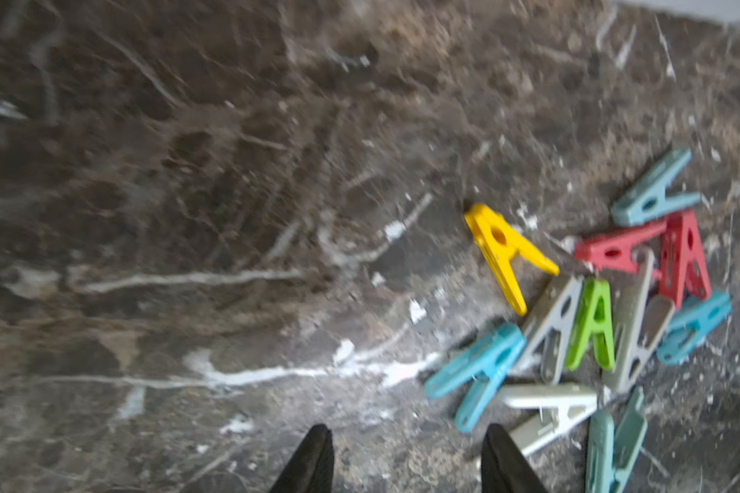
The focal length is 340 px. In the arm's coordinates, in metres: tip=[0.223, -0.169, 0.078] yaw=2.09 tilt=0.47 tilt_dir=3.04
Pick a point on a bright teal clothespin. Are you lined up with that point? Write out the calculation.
Bright teal clothespin: at (614, 445)
Spot straight below the gripper: (364, 351)
Gap right in the image ≈ 0.155 m
Gap up in the image ≈ -0.074 m
Image right, in the arm's axes = (cos(yaw), sin(yaw)) = (cos(2.09), sin(2.09)) = (-0.496, 0.868)
Image up, in the arm's axes = (-sin(yaw), cos(yaw)) = (-0.868, -0.496)
Move = gap right · image right + gap up · image up = 0.155 · (-0.496, 0.868) + (-0.074) · (-0.868, -0.496) = (-0.013, 0.171) m
Goal = tip + move = (0.223, -0.169) + (-0.013, 0.171) = (0.210, 0.002) m
Length of the move = √((-0.013)² + 0.171²) = 0.171 m
Lined up (within 0.02 m)? 0.171 ≥ 0.02, so no
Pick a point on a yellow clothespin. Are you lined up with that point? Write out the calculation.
Yellow clothespin: at (499, 242)
Spot straight below the gripper: (364, 351)
Gap right in the image ≈ 0.065 m
Gap up in the image ≈ 0.048 m
Image right, in the arm's axes = (cos(yaw), sin(yaw)) = (cos(2.09), sin(2.09)) = (-0.496, 0.868)
Image up, in the arm's axes = (-sin(yaw), cos(yaw)) = (-0.868, -0.496)
Move = gap right · image right + gap up · image up = 0.065 · (-0.496, 0.868) + 0.048 · (-0.868, -0.496) = (-0.074, 0.033) m
Goal = tip + move = (0.223, -0.169) + (-0.074, 0.033) = (0.149, -0.136) m
Length of the move = √((-0.074)² + 0.033²) = 0.081 m
Lined up (within 0.02 m)? 0.081 ≥ 0.02, so no
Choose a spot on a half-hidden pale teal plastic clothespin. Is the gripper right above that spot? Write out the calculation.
Half-hidden pale teal plastic clothespin: at (699, 316)
Spot straight below the gripper: (364, 351)
Gap right in the image ≈ 0.203 m
Gap up in the image ≈ 0.002 m
Image right, in the arm's axes = (cos(yaw), sin(yaw)) = (cos(2.09), sin(2.09)) = (-0.496, 0.868)
Image up, in the arm's axes = (-sin(yaw), cos(yaw)) = (-0.868, -0.496)
Move = gap right · image right + gap up · image up = 0.203 · (-0.496, 0.868) + 0.002 · (-0.868, -0.496) = (-0.102, 0.175) m
Goal = tip + move = (0.223, -0.169) + (-0.102, 0.175) = (0.121, 0.006) m
Length of the move = √((-0.102)² + 0.175²) = 0.203 m
Lined up (within 0.02 m)? 0.203 ≥ 0.02, so no
